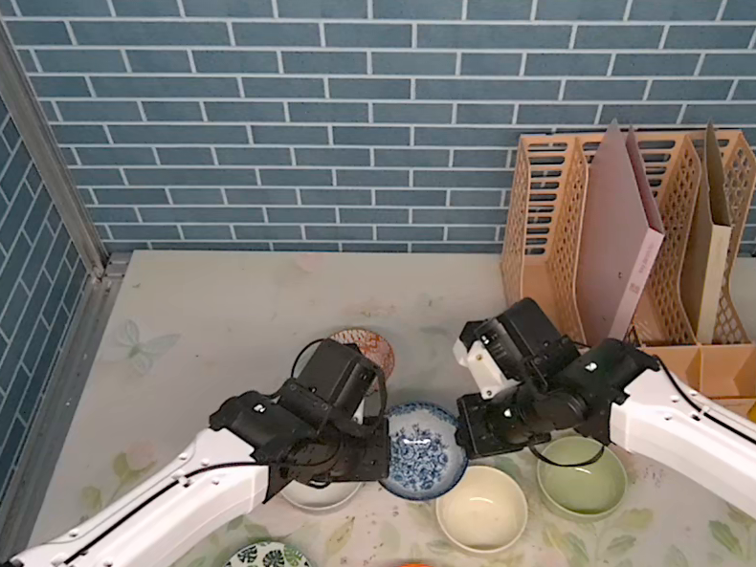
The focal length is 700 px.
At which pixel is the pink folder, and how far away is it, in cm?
(619, 220), 100.0 cm
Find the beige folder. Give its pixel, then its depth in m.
(707, 257), 0.896 m
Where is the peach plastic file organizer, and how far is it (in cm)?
(544, 225), 114.6 cm
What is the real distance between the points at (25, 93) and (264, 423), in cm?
71.9
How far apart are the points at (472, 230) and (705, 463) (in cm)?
75.8
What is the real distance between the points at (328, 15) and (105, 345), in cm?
61.1
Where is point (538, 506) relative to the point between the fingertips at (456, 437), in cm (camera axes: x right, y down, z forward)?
11.6, 11.0, 10.5
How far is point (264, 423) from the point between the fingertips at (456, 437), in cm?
31.3
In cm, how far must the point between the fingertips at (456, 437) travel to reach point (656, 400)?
31.6
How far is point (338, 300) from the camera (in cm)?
118.1
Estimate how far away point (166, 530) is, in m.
0.49
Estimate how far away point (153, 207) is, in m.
1.19
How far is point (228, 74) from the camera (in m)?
1.00
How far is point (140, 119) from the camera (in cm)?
105.7
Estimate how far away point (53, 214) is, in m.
1.14
